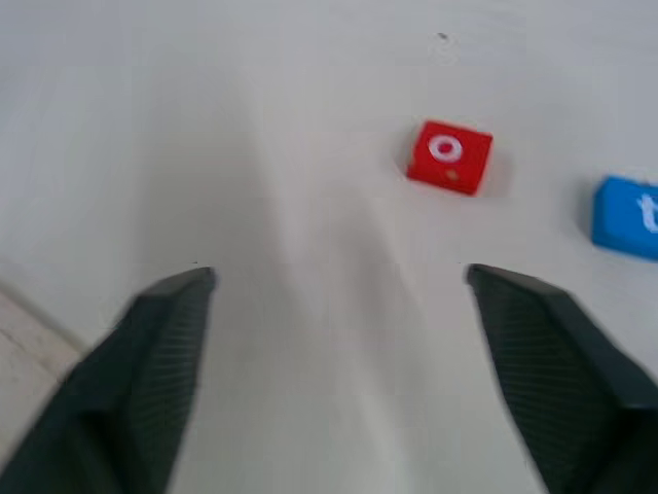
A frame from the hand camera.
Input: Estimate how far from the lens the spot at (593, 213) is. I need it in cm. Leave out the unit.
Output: 16.0
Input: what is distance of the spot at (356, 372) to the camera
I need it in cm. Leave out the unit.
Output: 13.2
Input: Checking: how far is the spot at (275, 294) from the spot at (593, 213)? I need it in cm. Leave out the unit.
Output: 13.0
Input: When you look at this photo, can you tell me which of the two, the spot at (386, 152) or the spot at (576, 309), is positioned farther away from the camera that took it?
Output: spot at (386, 152)
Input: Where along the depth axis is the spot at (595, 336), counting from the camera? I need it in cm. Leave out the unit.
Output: 6.5
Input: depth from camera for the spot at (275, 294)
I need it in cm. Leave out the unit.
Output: 15.0
